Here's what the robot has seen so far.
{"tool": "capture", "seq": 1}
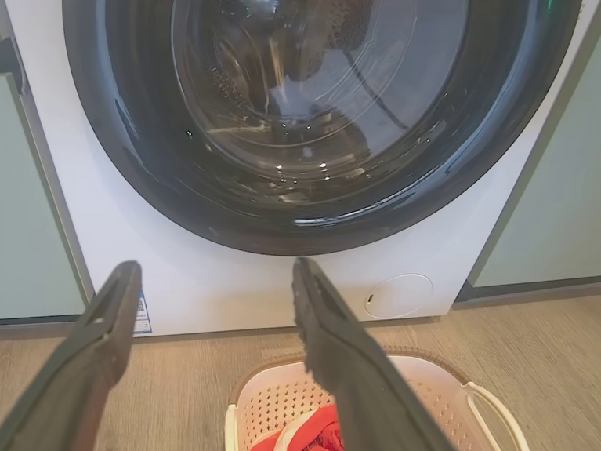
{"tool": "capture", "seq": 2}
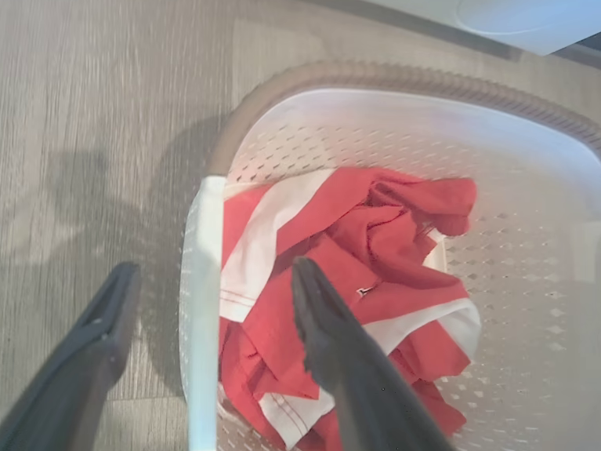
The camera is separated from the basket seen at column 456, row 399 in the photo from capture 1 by 50.8 cm.
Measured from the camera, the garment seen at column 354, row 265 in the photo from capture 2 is 27.1 cm away.
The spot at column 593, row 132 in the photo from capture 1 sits 57.8 cm from the camera.
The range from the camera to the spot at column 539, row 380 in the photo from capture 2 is 30.4 cm.
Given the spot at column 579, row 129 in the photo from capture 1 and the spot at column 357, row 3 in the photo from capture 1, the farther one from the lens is the spot at column 579, row 129 in the photo from capture 1.
